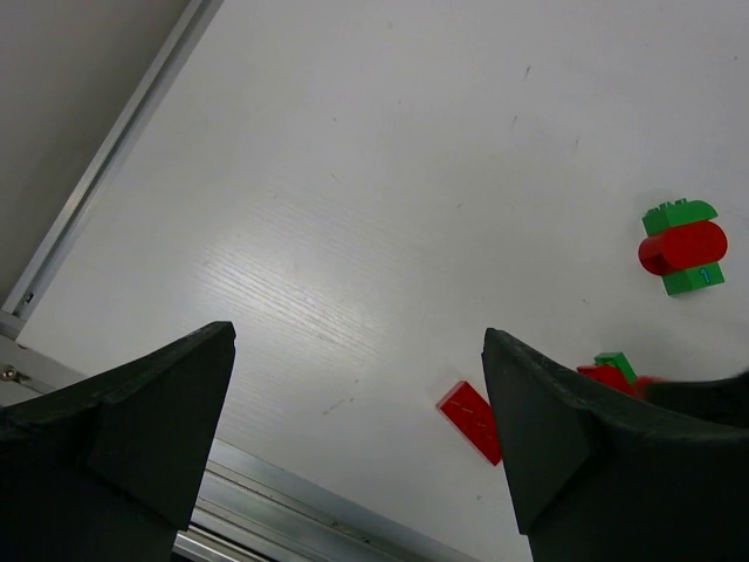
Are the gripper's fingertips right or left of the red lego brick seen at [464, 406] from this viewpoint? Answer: Left.
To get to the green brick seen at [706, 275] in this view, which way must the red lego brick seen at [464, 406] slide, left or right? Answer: Right.
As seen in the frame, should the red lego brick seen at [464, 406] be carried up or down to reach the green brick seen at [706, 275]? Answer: Up.
